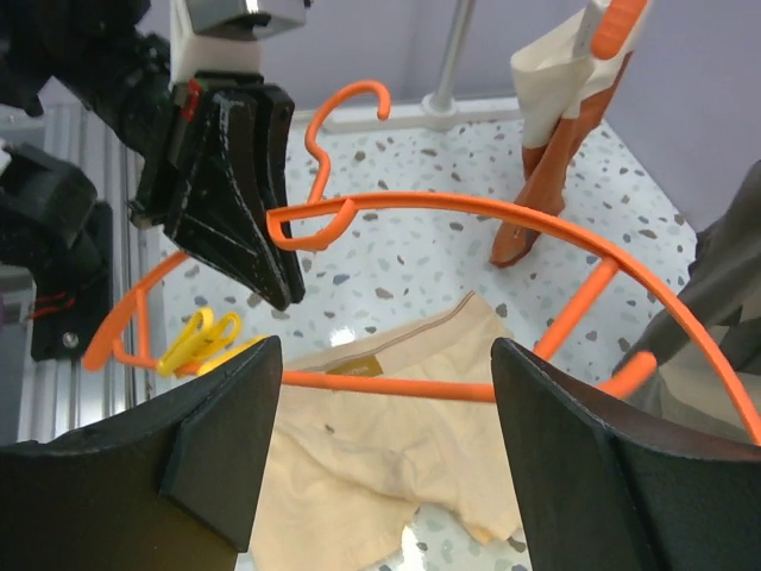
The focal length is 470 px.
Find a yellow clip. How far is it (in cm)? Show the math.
Pixel: (202, 339)
Endpoints: (157, 369), (232, 313)
Apparent size = √((232 - 157)² + (369 - 313)²) = 94 px
Actual size ≈ 5.3 cm
Depth = focal length · actual size / apparent size = 470 · 5.3 / 94 = 26.5 cm
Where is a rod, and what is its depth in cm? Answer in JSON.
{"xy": [442, 95], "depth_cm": 67.8}
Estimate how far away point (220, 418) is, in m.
0.095
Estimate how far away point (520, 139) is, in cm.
71.8
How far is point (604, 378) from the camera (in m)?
0.514
